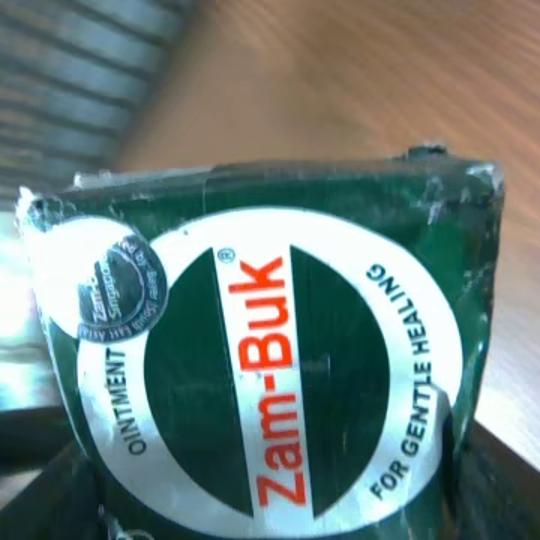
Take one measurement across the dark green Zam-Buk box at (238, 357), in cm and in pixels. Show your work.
Physical size ≈ 6.3 cm
Opposite edges: (57, 373), (487, 337)
Size in the image = sqrt((487 - 57)^2 + (373 - 337)^2) = 432 px
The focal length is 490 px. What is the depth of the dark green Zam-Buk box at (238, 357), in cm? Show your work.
Depth = focal length * physical size / size in the image = 490 * 6.3 / 432 = 7.1 cm
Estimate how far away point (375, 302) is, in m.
0.068
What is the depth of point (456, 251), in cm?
6.5
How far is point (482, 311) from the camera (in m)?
0.069
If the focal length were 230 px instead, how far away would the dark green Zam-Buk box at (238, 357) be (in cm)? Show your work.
Depth = focal length * physical size / size in the image = 230 * 6.3 / 432 = 3.4 cm
